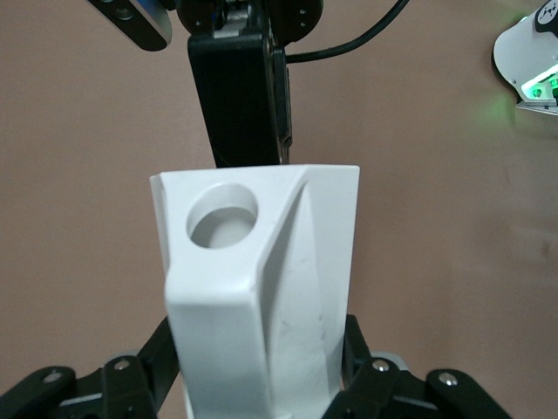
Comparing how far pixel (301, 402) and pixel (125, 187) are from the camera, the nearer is pixel (301, 402).
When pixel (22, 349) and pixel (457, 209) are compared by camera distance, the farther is pixel (457, 209).
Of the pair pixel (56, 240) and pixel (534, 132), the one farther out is pixel (534, 132).
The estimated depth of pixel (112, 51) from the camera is 58 cm.
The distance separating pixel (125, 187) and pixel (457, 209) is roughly 57 cm.
